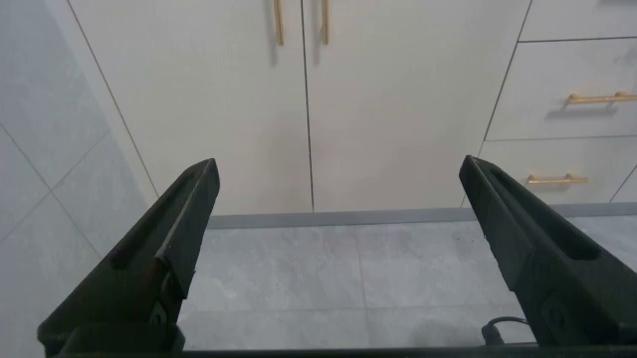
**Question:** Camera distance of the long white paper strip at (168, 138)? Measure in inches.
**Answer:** not visible

**Question:** So how far away from us is the double cabinet doors at (298, 99) in this picture? Measure in inches.
**Answer:** 27.6

